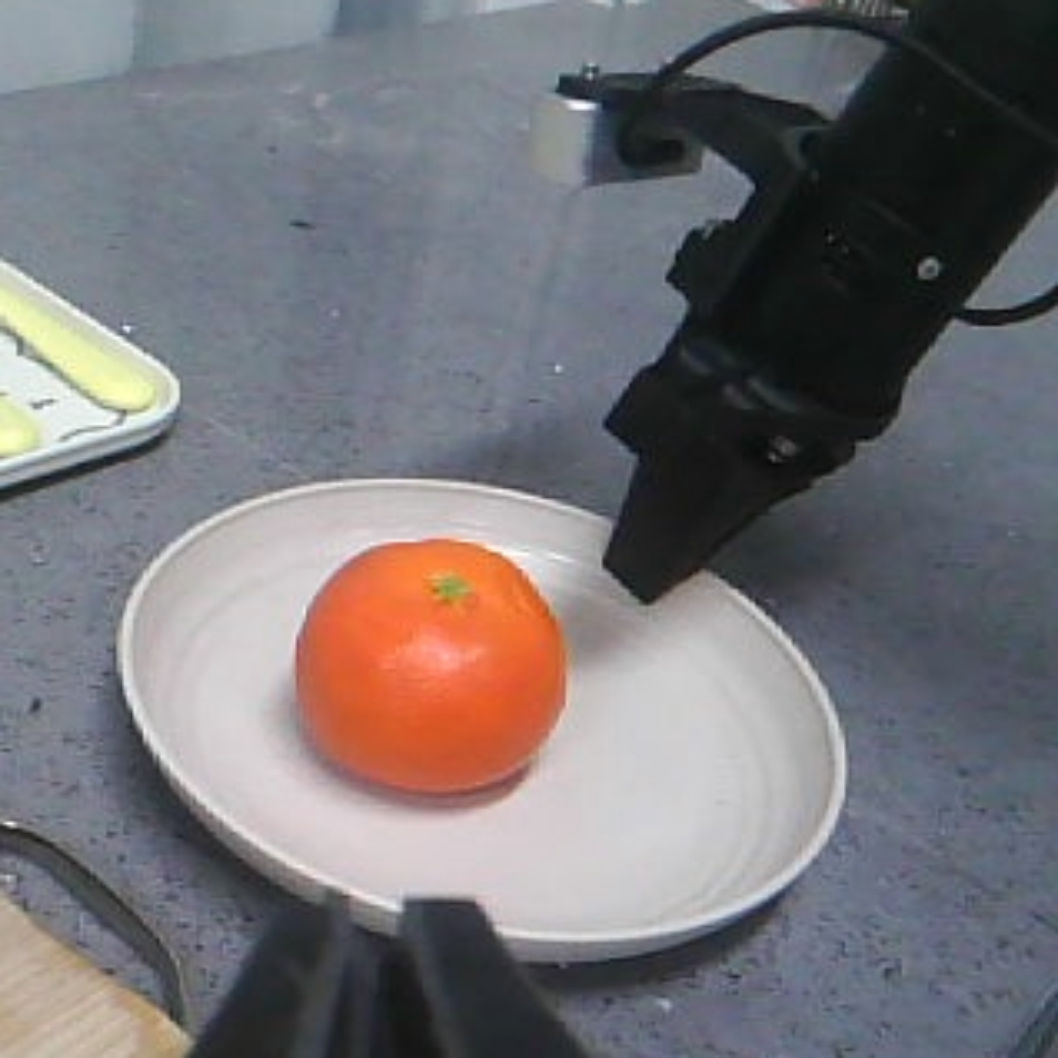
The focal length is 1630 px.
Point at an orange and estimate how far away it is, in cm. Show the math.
Location: (430, 660)
Edges: (294, 665), (567, 665)
Apparent size = 567 - 294 = 273 px
True size ≈ 7.3 cm
Distance from the camera = focal length * true size / apparent size = 1630 * 7.3 / 273 = 43.6 cm
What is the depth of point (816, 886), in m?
0.44
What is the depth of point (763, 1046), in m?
0.39
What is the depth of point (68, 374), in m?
0.59
